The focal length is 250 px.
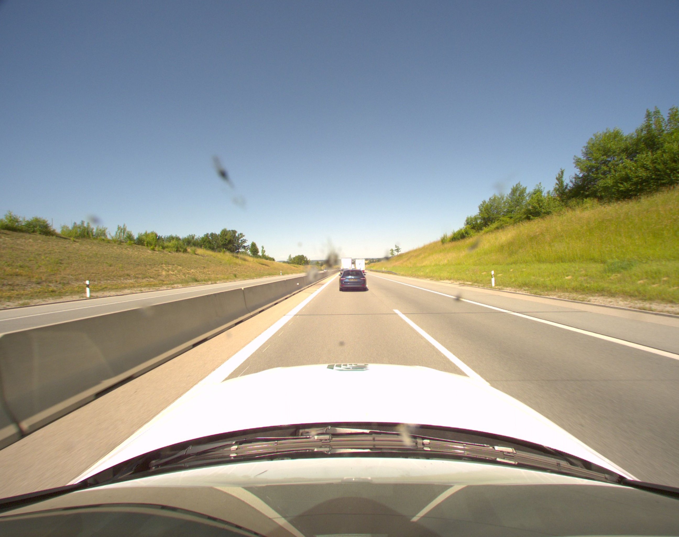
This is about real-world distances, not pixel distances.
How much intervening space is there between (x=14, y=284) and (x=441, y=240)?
56971 millimetres

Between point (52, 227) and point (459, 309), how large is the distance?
37.2 meters

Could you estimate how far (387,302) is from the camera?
10928mm

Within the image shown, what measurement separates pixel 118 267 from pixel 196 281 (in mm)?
7598

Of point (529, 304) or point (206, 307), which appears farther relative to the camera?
point (529, 304)

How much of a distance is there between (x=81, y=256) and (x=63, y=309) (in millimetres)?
17066

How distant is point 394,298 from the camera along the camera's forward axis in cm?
1229

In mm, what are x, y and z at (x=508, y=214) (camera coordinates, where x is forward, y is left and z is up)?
(36066, -23263, 7370)

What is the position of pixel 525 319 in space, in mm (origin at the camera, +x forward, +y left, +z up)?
(7103, -5076, -1456)

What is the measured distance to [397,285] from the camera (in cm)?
2149

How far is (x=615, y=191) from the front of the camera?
1934 centimetres

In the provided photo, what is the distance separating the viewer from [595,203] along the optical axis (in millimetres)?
20785

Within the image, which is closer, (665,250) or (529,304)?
(529,304)

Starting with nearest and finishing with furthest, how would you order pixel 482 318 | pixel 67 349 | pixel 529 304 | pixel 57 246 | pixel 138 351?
pixel 67 349
pixel 138 351
pixel 482 318
pixel 529 304
pixel 57 246

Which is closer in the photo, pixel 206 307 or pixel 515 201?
pixel 206 307

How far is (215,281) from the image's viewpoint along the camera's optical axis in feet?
113

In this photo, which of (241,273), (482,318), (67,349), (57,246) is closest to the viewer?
(67,349)

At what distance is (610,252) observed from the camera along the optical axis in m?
13.5

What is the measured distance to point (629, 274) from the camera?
442 inches

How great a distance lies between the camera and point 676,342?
15.9 ft

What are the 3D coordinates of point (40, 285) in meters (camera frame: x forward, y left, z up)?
(16.91, 20.21, -1.21)

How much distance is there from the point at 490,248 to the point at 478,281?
29.9 ft

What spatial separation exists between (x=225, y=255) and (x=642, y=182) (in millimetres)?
63618
